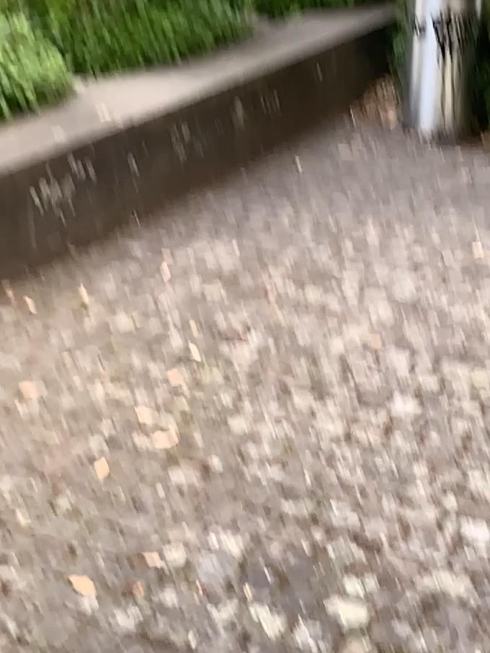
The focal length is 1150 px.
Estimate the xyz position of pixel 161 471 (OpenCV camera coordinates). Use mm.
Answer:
(-198, 348, 2782)

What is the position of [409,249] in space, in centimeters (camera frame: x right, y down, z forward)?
(61, -28, 424)

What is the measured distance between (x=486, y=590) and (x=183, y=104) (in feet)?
8.95

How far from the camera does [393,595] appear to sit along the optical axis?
2.33 meters

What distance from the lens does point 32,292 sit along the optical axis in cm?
379

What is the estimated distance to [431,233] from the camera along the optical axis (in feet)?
14.5

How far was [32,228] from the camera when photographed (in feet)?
13.3

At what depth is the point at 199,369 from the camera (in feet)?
10.9

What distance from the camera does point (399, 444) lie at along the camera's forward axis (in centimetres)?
291

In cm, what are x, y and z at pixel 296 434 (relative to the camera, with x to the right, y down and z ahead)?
(13, 28, 296)

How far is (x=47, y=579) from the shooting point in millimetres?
2379

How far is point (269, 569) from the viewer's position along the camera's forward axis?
7.93 ft

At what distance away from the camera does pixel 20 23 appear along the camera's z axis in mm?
4631
